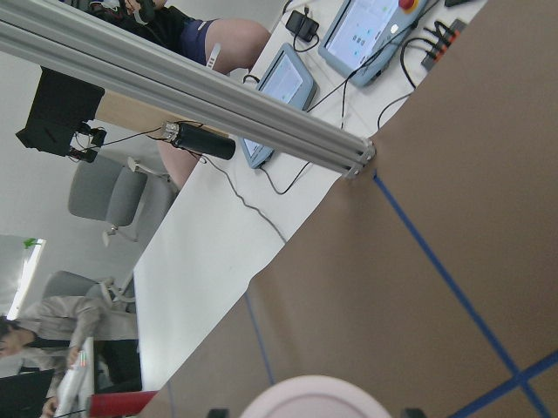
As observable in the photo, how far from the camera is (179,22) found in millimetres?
1532

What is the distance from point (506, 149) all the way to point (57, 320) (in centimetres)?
245.3

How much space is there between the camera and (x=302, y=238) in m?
0.78

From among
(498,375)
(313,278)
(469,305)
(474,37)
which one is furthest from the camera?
(313,278)

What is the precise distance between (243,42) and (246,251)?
0.71 m

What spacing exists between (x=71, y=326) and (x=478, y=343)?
2.39 m

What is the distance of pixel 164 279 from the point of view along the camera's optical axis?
1498 mm

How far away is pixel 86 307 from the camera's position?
2328mm

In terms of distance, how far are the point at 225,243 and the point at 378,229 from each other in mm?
658

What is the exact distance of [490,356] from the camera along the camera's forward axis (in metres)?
0.48

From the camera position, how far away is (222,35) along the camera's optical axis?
1.38m

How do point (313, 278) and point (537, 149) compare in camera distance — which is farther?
point (313, 278)

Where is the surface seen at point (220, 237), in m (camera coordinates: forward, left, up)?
(1.242, 0.185, -0.091)

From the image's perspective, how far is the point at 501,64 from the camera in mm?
535

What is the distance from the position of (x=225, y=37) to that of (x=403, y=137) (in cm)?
95.1

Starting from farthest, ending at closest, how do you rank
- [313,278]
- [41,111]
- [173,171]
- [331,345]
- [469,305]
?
[173,171] > [41,111] > [313,278] > [331,345] > [469,305]

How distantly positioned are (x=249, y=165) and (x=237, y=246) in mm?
232

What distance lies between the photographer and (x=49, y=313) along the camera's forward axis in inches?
88.89

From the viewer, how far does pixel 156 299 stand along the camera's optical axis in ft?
4.97

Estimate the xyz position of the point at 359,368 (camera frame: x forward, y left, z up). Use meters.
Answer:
(0.617, -0.122, -0.247)

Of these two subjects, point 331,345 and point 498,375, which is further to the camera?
point 331,345

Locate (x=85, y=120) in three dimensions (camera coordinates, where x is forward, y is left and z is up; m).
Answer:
(1.138, 0.551, 0.246)

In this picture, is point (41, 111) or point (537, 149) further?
point (41, 111)
